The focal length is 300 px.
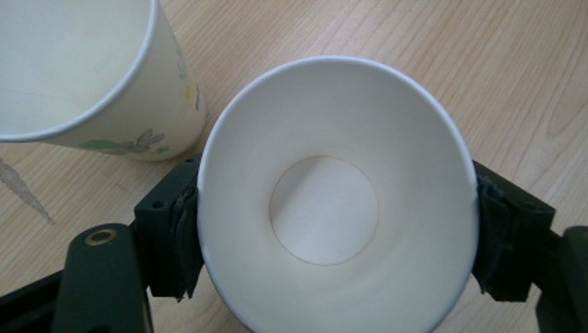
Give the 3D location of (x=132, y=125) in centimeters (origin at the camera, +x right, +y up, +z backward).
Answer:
(-5.2, 1.3, -9.7)

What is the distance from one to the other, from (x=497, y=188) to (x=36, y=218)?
200mm

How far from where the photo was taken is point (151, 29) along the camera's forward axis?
0.083 m

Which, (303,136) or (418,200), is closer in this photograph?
(418,200)

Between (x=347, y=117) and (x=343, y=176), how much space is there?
0.044 m

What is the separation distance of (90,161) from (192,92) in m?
0.076

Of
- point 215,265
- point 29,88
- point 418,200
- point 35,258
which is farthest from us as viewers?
point 35,258

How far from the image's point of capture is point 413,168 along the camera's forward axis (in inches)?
3.79

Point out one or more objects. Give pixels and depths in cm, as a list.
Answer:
- white paper cup (337,201): 14.0 cm

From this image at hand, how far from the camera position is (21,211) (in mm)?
155

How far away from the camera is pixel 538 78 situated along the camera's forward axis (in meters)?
0.164

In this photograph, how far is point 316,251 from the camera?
0.134 metres

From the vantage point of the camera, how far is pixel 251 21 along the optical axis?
174 millimetres

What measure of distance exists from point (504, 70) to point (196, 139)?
17.2cm

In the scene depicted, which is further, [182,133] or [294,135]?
[182,133]

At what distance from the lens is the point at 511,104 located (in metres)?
0.162

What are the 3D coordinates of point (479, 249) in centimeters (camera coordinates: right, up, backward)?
(4.6, -2.0, -7.4)

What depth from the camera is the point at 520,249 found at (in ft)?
0.215
